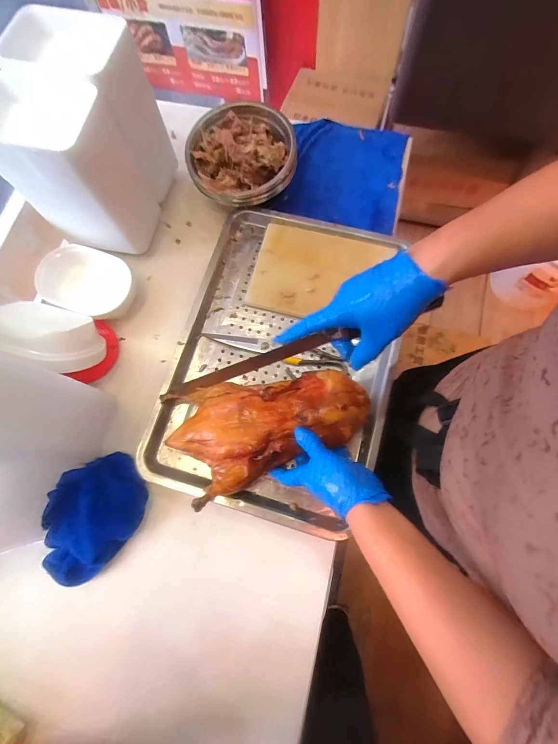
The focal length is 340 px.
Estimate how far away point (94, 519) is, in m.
0.435
